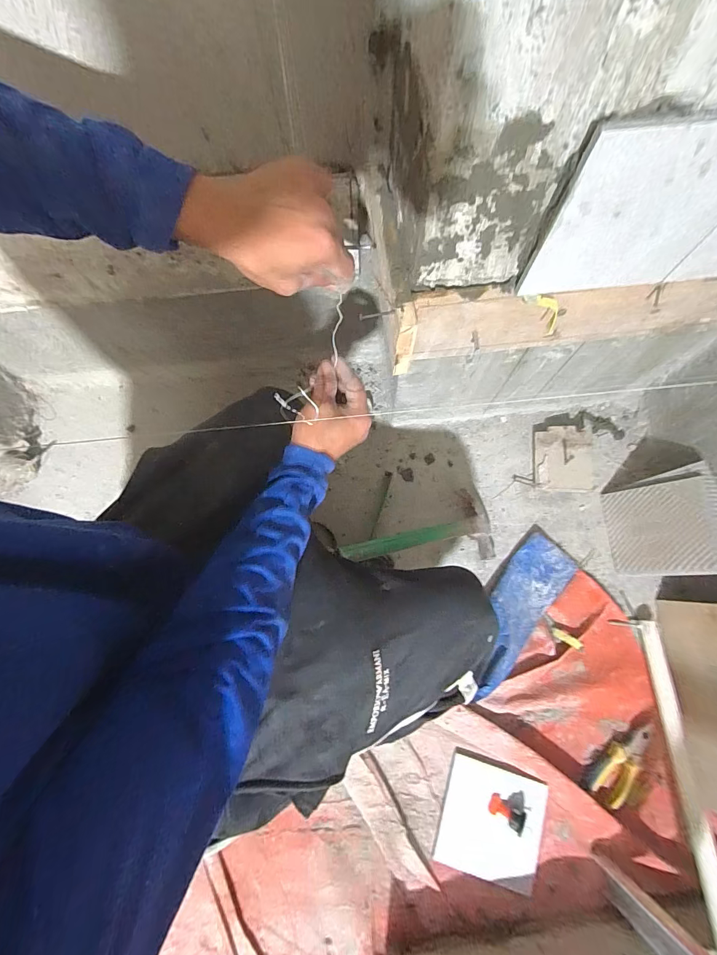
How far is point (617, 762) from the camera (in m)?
0.57
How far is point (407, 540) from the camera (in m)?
0.59
